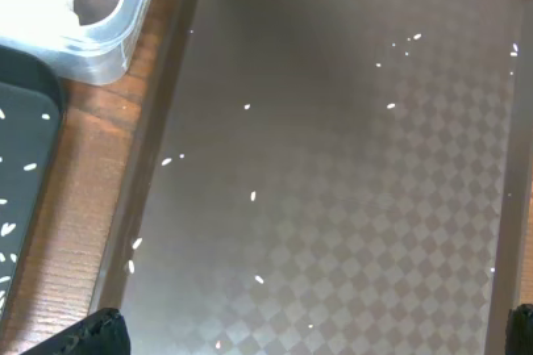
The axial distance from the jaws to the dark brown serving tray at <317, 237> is 7.1 inches.
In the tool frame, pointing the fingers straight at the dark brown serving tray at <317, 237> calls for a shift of 0.1 inches to the right and 3.8 inches down.
